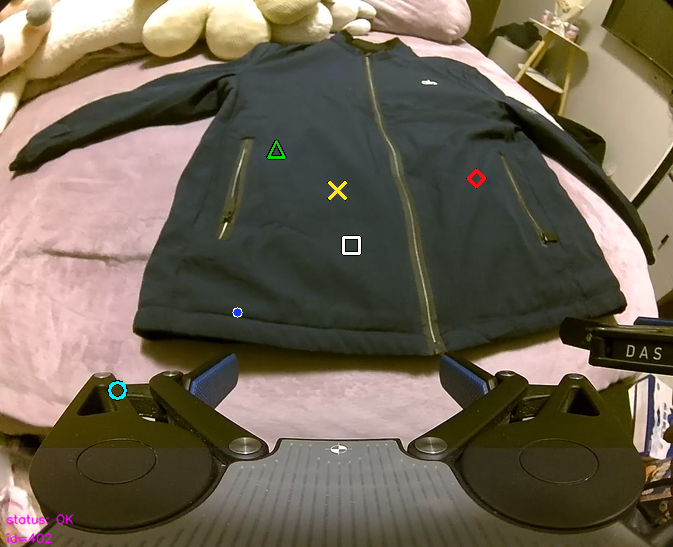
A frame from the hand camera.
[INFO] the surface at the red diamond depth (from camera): 37.2 cm.
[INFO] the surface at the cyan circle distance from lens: 7.1 cm.
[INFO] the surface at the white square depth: 29.4 cm.
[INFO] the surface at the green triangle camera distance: 34.5 cm.
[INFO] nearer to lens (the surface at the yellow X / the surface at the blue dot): The surface at the blue dot.
